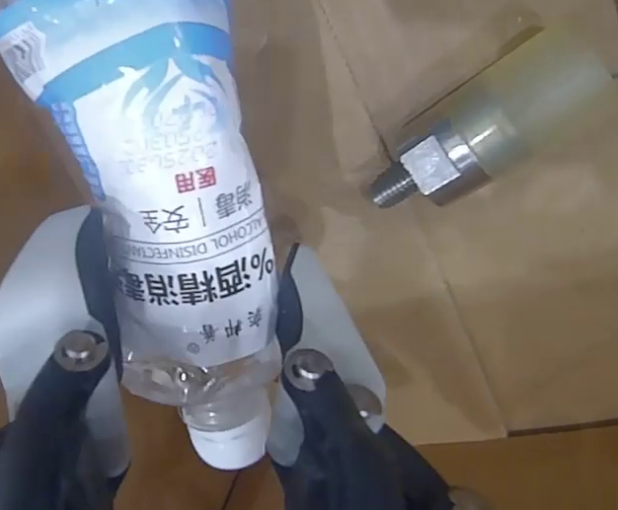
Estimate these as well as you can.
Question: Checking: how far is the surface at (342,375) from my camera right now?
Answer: 95 millimetres

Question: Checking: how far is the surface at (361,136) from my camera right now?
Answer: 150 millimetres

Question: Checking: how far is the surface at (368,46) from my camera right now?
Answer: 137 millimetres

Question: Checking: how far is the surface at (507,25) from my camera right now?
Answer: 129 millimetres

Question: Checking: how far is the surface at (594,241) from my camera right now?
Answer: 151 millimetres

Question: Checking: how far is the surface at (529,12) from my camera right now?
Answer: 127 millimetres

